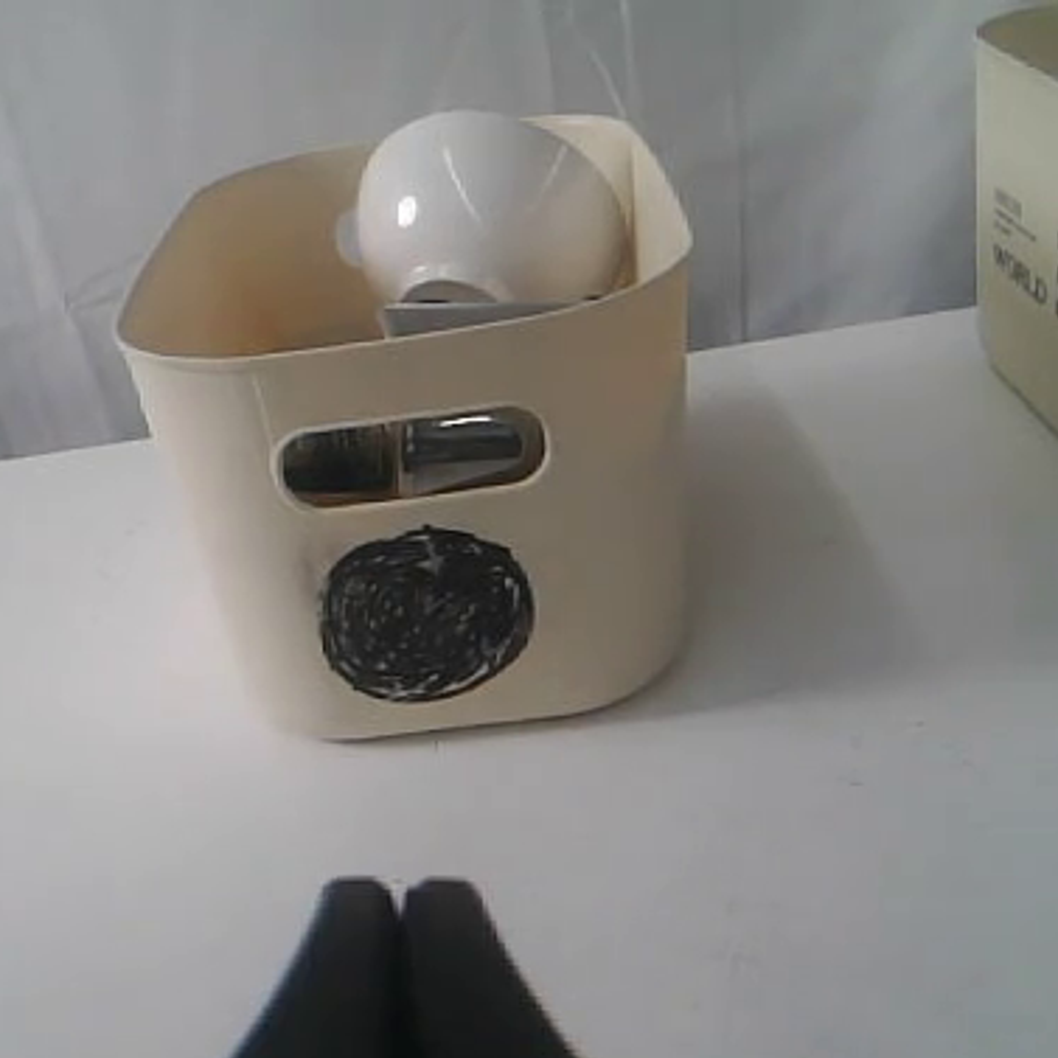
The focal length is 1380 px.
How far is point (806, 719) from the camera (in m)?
0.43
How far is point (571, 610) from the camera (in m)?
0.42
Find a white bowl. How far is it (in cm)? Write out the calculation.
Location: (481, 209)
Opposite edges: (357, 207), (618, 207)
Size in pixels = 618 - 357 = 261 px
Actual size ≈ 10.2 cm
Depth = focal length · actual size / size in pixels = 1380 · 10.2 / 261 = 53.9 cm
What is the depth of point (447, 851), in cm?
40.8
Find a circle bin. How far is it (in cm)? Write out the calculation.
Location: (517, 596)
Opposite edges: (174, 474), (681, 396)
Size in pixels = √((681 - 174)² + (474 - 396)²) = 513 px
Actual size ≈ 15.3 cm
Depth = focal length · actual size / size in pixels = 1380 · 15.3 / 513 = 41.2 cm
